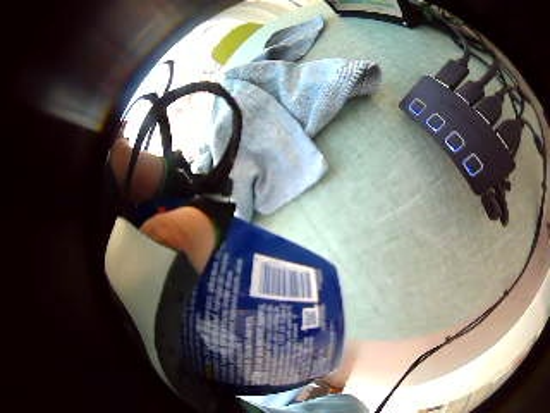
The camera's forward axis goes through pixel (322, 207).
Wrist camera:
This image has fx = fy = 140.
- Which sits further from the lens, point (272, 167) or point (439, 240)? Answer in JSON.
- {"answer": "point (272, 167)"}
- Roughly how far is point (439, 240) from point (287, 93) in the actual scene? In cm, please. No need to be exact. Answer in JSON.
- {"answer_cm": 20}
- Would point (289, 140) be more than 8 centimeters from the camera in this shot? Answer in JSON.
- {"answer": true}
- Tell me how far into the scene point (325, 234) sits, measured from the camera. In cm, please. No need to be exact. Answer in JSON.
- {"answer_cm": 16}
